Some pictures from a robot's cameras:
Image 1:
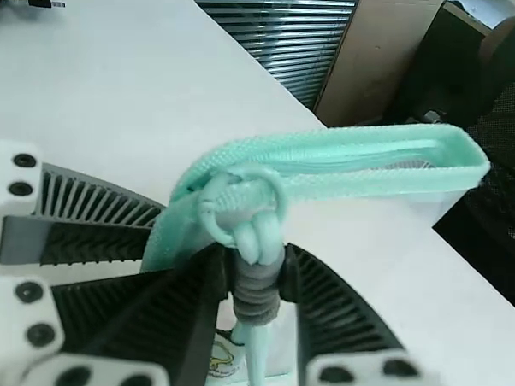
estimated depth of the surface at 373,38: 44.9 inches.
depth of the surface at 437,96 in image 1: 57.8 inches.
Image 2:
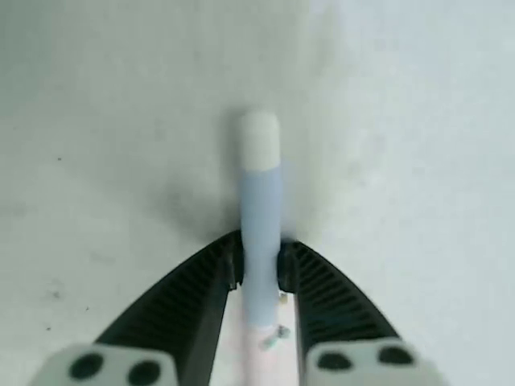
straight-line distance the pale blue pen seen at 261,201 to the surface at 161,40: 2.3 inches.
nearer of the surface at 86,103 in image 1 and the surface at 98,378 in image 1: The surface at 98,378 in image 1.
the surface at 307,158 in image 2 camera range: 4.8 inches.
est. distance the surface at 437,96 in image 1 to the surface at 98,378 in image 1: 63.9 inches.
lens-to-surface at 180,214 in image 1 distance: 4.9 inches.
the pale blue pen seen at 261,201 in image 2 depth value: 5.0 inches.
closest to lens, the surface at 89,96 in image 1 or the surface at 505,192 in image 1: The surface at 89,96 in image 1.
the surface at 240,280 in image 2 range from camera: 5.2 inches.
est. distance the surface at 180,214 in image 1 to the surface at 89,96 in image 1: 12.9 inches.
